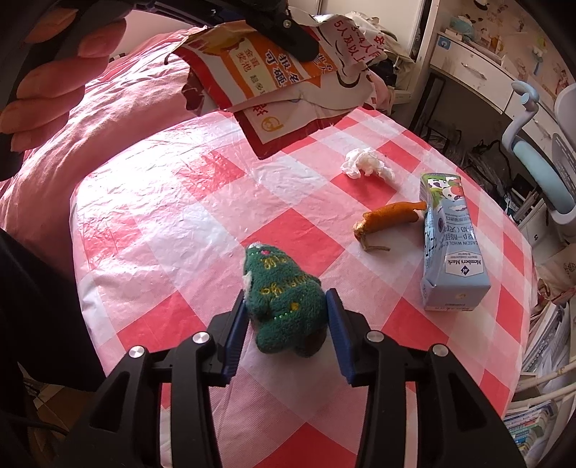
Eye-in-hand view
Prompt: Which lies at the greater depth: the tissue at pixel [365, 164] or the milk carton at pixel [451, 241]?
Response: The tissue

Prompt: how far away is the peel at pixel [389, 219] from the camera in this shot
(in cm)
Response: 15.9 cm

Prompt: Is the distance from the camera to the green plush toy at pixel [283, 309] greater than the distance to point [432, 228]? Write 1 for yes and 0 for no.
Response: 0

Prompt: What distance is point [356, 272] from the camera at? (in cm)
Response: 14.9 cm

Prompt: Would you say point [239, 255] is behind point [216, 372], depth-wise, from the camera's view? Write 1 for yes and 0 for no.
Response: 1

Prompt: point [226, 163] or point [350, 422] nearer to camera
Response: Point [350, 422]

Prompt: Give me the range from the camera to point [257, 406]. (in cm)
Response: 9.3 cm

Prompt: Distance, the milk carton at pixel [451, 241] to the tissue at pixel [365, 164]? (in cm)
Response: 12.2 cm

